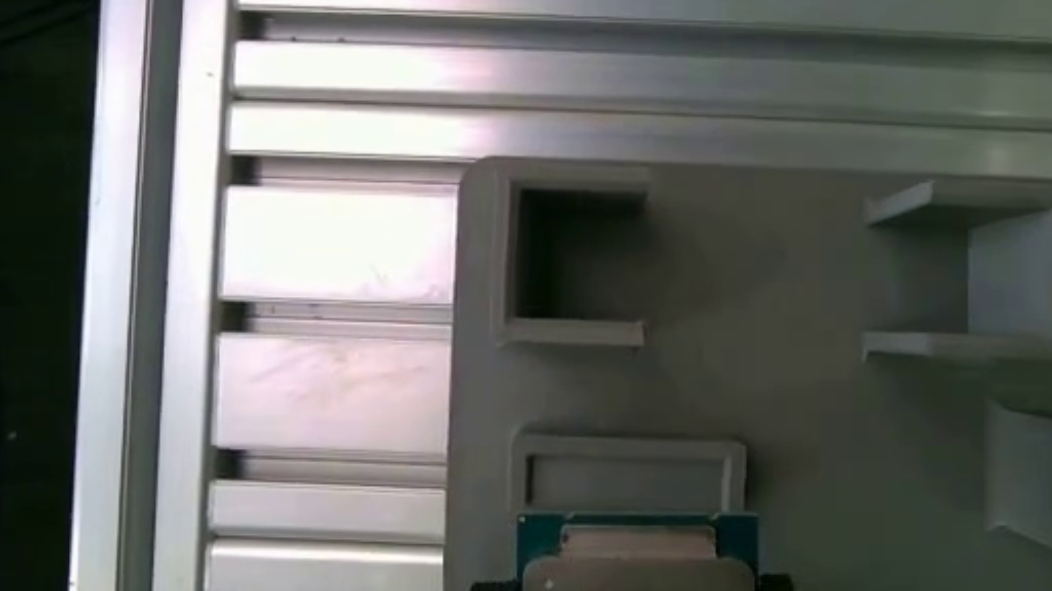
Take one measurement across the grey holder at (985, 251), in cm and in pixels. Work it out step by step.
True size ≈ 3.9 cm
Edge pixels: (969, 183), (969, 360)
Apparent size = 360 - 183 = 177 px
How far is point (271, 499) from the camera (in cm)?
21.9
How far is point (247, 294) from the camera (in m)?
0.220
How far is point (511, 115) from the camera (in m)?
0.222
